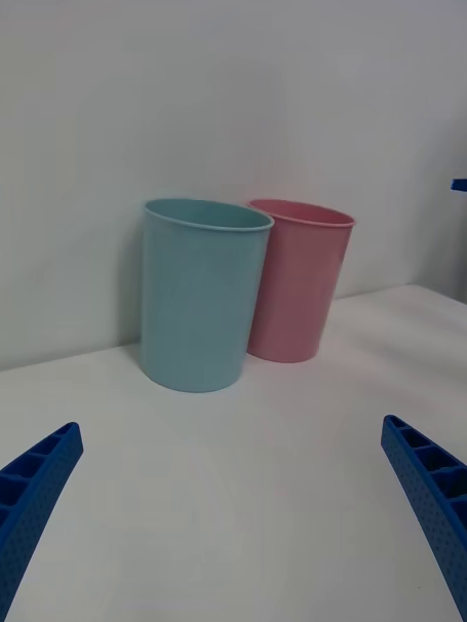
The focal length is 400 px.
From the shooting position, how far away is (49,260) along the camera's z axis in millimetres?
500

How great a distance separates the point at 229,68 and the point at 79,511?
21.90 inches

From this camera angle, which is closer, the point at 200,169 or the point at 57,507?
the point at 57,507

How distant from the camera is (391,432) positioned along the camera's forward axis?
13.9cm

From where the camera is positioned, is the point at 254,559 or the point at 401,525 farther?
the point at 401,525

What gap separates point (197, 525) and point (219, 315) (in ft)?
0.736

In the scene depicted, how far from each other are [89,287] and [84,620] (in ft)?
1.241

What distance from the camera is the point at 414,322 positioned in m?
0.802

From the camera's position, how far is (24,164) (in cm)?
45.0

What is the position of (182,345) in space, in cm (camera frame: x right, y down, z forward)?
(-6.2, 4.2, 48.9)

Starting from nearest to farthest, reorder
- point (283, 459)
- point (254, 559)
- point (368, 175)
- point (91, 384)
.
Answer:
point (254, 559)
point (283, 459)
point (91, 384)
point (368, 175)

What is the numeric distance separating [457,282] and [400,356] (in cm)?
62.4

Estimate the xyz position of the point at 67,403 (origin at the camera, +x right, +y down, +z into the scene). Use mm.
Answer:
(-190, 106, 459)

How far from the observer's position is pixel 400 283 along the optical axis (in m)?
1.013

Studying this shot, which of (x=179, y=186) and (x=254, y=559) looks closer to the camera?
(x=254, y=559)

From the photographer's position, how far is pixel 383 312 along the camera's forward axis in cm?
83.5

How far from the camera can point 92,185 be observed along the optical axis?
1.629 ft

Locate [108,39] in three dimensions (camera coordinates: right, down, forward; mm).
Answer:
(-140, -303, 452)

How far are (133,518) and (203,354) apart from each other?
205mm

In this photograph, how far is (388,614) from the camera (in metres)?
0.289

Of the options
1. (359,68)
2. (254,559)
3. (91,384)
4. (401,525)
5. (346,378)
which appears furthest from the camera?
(359,68)

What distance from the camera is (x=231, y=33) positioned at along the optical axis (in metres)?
0.532

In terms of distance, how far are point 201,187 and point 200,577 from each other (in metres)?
0.478
